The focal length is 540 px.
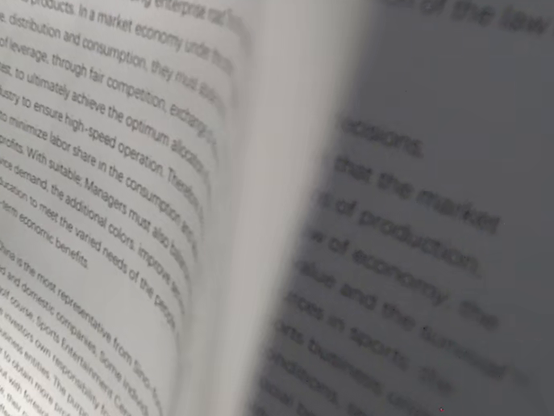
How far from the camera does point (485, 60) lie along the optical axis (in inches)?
3.32

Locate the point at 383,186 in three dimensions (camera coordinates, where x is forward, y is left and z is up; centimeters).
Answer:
(9.4, -1.6, 0.3)

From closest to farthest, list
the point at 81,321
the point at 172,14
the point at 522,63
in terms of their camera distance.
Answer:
the point at 522,63 < the point at 172,14 < the point at 81,321

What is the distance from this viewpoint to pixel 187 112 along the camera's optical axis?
0.110 metres

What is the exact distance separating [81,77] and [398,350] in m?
0.089

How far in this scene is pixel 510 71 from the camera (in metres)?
0.083

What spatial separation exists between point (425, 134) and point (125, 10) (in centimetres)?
6.7

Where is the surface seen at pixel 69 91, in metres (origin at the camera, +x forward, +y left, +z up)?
(0.127, 0.052, 0.027)

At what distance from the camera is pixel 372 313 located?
0.321ft

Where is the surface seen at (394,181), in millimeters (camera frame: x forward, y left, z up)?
(93, -17, 4)

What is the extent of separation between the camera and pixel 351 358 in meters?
0.101

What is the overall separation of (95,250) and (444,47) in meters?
0.089

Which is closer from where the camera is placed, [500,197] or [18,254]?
[500,197]

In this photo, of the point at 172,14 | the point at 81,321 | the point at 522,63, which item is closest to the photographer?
the point at 522,63

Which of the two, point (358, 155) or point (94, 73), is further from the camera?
point (94, 73)

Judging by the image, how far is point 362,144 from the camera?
3.73 inches

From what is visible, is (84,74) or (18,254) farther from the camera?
(18,254)

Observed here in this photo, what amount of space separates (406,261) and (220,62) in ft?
0.154

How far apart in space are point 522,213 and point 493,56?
2.1cm

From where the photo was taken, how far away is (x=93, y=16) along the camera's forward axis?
119 millimetres

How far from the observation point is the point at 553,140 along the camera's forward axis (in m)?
0.082

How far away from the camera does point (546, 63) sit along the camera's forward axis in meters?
0.081
